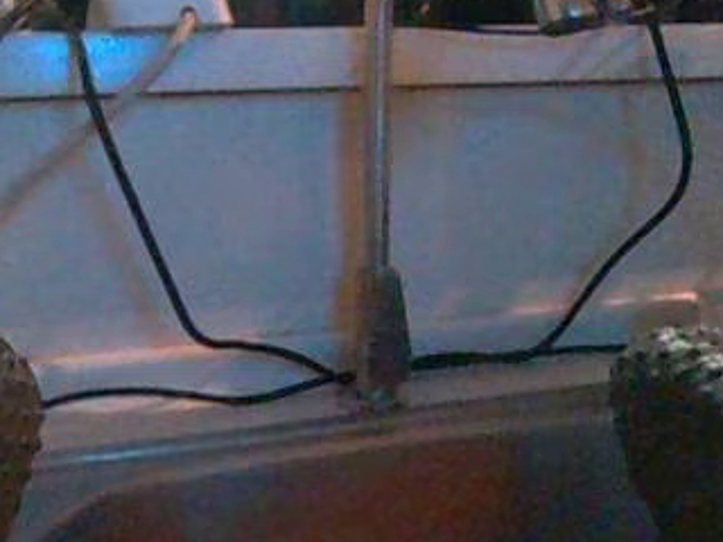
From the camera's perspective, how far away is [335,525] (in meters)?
0.523

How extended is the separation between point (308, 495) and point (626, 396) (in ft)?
1.425

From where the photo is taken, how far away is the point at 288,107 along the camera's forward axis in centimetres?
56.0

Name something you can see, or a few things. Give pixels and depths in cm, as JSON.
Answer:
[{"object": "curved faucet", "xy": [378, 44], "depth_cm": 52.1}]

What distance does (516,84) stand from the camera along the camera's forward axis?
606 mm

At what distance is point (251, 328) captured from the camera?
58.4 centimetres

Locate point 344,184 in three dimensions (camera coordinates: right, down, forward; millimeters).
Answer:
(-11, -55, 584)

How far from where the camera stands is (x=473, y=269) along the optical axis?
0.634 meters

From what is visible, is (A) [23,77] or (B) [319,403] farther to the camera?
(B) [319,403]

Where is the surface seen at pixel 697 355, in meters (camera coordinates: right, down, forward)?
(0.033, 0.008, 0.093)

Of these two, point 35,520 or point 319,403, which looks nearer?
point 35,520

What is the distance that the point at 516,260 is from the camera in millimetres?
643

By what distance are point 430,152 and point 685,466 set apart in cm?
51.8

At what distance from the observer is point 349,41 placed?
55.1cm

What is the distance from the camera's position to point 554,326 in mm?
659

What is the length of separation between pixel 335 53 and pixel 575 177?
0.642 feet

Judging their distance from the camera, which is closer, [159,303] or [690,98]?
[159,303]

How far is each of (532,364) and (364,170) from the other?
195mm
